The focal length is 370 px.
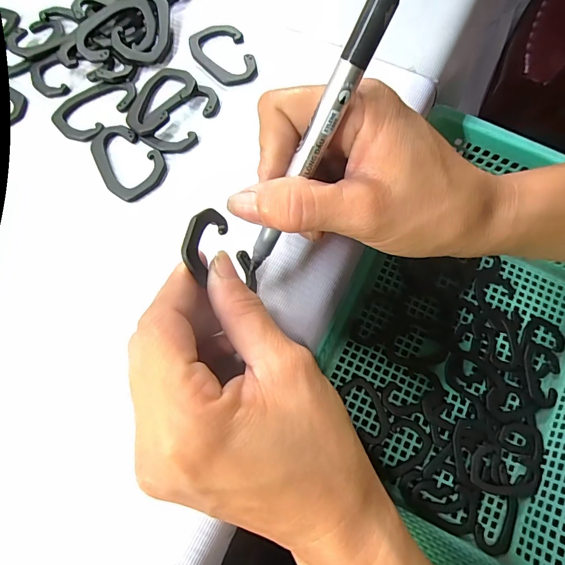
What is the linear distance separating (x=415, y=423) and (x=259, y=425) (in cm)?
23.8

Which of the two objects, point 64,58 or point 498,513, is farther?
point 498,513

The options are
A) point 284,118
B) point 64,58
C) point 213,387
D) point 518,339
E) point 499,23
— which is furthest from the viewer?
point 499,23

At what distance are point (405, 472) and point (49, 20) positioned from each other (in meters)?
0.43

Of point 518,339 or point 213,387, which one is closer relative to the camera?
point 213,387

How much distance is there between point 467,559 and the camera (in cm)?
25.6

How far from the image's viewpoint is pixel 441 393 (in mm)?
317

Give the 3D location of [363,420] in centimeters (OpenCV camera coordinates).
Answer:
(6.7, 11.5, 31.1)

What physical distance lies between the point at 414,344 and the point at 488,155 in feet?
0.54

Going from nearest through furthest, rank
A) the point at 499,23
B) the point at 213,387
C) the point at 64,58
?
the point at 213,387, the point at 64,58, the point at 499,23

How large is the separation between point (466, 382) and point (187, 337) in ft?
0.92

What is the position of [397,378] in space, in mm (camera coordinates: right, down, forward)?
(99, 83, 321)

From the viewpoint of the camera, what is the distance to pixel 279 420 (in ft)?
0.40

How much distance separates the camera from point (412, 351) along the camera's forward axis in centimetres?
32.8

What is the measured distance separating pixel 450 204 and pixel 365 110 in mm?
48

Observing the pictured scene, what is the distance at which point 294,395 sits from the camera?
0.13 meters

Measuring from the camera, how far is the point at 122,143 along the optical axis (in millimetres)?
225

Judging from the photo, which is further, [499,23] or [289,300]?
[499,23]

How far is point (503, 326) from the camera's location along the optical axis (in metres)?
0.33

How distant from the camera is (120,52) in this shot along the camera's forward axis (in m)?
0.24

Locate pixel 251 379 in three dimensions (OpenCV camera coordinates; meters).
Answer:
(-0.011, 0.035, 0.133)

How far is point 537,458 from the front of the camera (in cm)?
29.6
